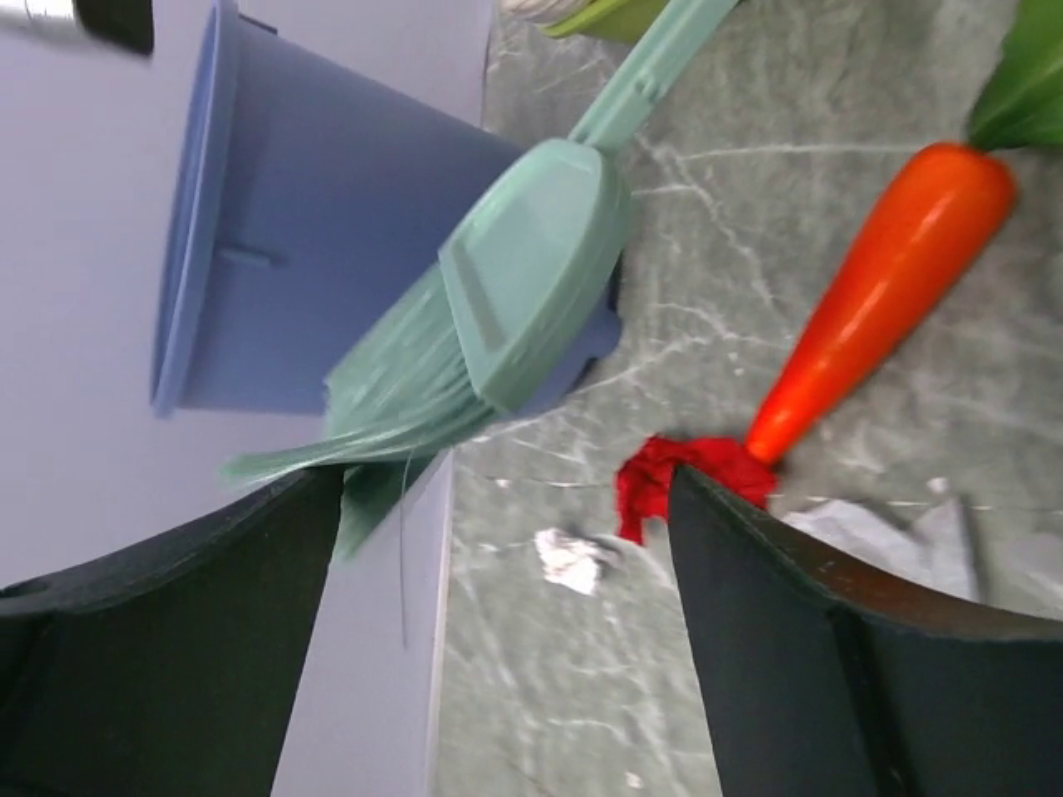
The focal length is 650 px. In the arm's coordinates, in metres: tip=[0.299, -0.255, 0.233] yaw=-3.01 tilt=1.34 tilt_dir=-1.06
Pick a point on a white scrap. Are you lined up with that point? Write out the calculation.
White scrap: pixel (567, 560)
Where the gripper would land if it went straight down: (954, 520)
Gap right in the image: about -0.248 m
Gap up in the image: about -0.014 m
Image right, in the arm's axes = (cos(yaw), sin(yaw)) = (cos(-3.01), sin(-3.01)) = (-0.991, -0.131)
Image up, in the arm's axes = (-sin(yaw), cos(yaw)) = (0.131, -0.991)
Move = gap right * image right + gap up * image up = -0.248 * (-0.991, -0.131) + (-0.014) * (0.131, -0.991) = (0.244, 0.046) m
Target = tip + move = (0.299, -0.255) + (0.244, 0.046) = (0.543, -0.209) m
Distance to move = sqrt(0.244^2 + 0.046^2) = 0.248 m
Lined up (within 0.02 m)? 0.248 >= 0.02, so no
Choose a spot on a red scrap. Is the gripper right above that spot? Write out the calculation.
Red scrap: pixel (655, 464)
Where the gripper would land if it went straight down: (954, 520)
Gap right in the image: about -0.156 m
Gap up in the image: about 0.042 m
Image right, in the arm's axes = (cos(yaw), sin(yaw)) = (cos(-3.01), sin(-3.01)) = (-0.991, -0.131)
Image up, in the arm's axes = (-sin(yaw), cos(yaw)) = (0.131, -0.991)
Move = gap right * image right + gap up * image up = -0.156 * (-0.991, -0.131) + 0.042 * (0.131, -0.991) = (0.160, -0.021) m
Target = tip + move = (0.299, -0.255) + (0.160, -0.021) = (0.459, -0.276) m
Distance to move = sqrt(0.160^2 + (-0.021)^2) = 0.161 m
Lined up (within 0.02 m)? 0.161 >= 0.02, so no
